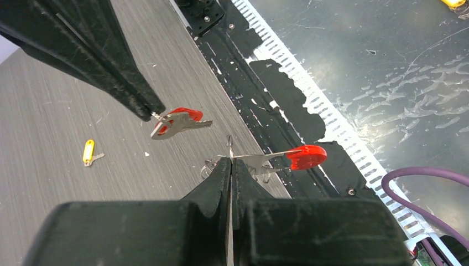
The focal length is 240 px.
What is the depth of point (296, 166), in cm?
18.7
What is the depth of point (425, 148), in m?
0.312
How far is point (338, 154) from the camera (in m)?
0.345
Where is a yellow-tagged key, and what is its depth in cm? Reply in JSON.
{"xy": [90, 143], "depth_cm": 50.3}
